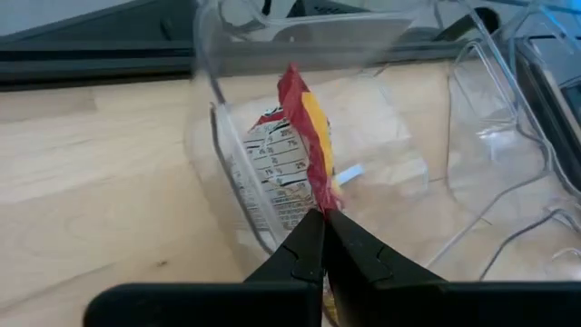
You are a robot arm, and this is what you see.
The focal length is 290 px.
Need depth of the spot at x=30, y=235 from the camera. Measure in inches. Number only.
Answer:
5.9
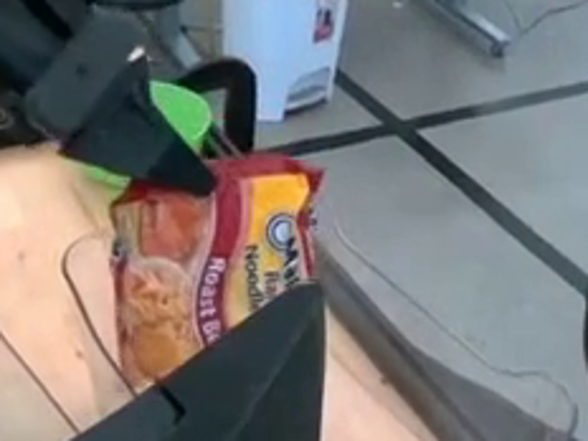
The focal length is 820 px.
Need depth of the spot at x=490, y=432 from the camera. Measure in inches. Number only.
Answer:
19.0
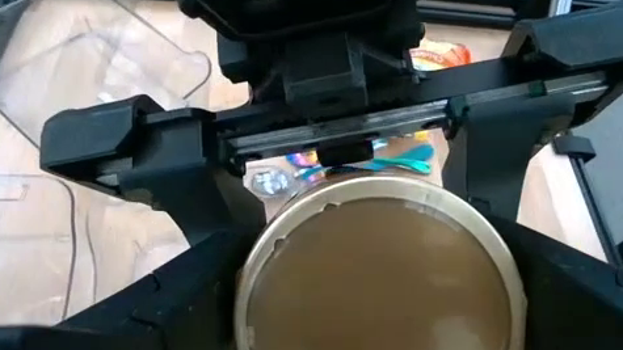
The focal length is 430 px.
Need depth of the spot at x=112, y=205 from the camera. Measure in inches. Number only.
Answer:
17.5
